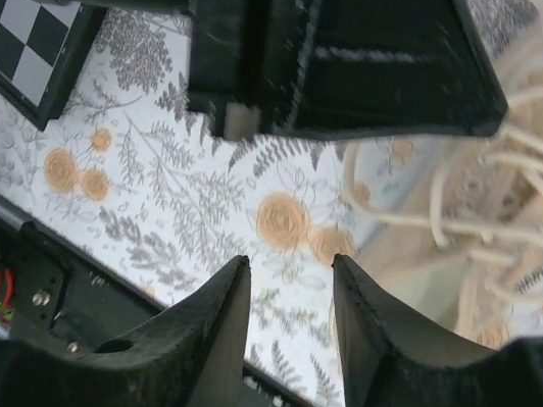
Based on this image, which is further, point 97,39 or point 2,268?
point 2,268

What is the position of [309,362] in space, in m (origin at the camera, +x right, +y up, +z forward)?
(0.029, -0.118, 0.323)

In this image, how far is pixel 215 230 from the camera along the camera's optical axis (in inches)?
13.49

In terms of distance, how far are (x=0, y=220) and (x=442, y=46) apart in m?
0.447

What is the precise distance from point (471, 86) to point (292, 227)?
0.198 meters

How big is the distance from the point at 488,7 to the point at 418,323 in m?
0.234

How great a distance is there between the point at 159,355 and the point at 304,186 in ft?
0.812

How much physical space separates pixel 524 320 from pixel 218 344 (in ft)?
0.790

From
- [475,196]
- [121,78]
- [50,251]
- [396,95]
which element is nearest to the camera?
[396,95]

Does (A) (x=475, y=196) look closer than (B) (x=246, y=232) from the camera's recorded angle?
Yes

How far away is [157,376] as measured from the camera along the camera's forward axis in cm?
5.5

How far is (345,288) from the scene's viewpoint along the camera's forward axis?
0.116m

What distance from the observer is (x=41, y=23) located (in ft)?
1.190

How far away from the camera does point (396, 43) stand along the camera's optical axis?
0.395 feet

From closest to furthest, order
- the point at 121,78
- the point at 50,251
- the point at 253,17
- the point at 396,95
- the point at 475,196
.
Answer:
the point at 253,17 < the point at 396,95 < the point at 475,196 < the point at 121,78 < the point at 50,251

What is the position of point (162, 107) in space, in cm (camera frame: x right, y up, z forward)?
(-8.4, 7.5, 35.0)

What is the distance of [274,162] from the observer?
0.317 meters

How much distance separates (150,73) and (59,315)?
0.793 feet

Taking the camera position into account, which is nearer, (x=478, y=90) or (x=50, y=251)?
(x=478, y=90)

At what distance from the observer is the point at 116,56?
1.190ft

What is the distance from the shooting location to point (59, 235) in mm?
420

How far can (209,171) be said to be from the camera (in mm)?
339

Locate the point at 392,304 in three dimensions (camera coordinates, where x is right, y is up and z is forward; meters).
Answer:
(0.027, -0.023, 0.098)
